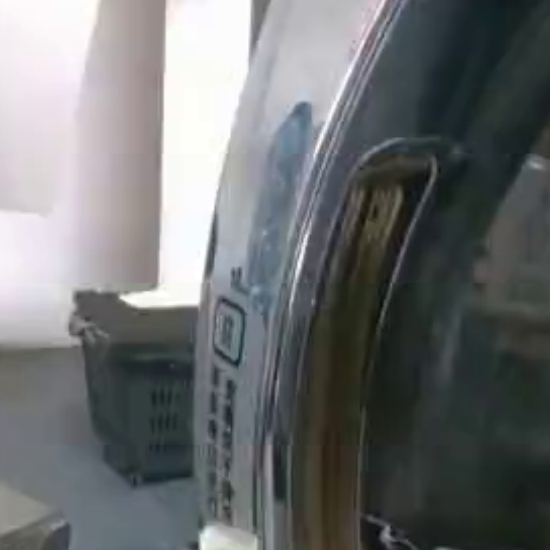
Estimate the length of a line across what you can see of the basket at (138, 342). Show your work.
Real size ≈ 42.5 cm
Opposite edges: (129, 480), (133, 308)
Apparent size = sqrt((133 - 129)^2 + (480 - 308)^2) = 172 px
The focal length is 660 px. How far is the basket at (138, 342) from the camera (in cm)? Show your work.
Distance = focal length * real size / apparent size = 660 * 42.5 / 172 = 163.1 cm
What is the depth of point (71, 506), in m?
1.50
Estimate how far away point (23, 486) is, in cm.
158.7
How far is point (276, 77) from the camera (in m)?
0.20
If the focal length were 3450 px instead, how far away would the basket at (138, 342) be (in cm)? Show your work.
Distance = focal length * real size / apparent size = 3450 * 42.5 / 172 = 852.5 cm
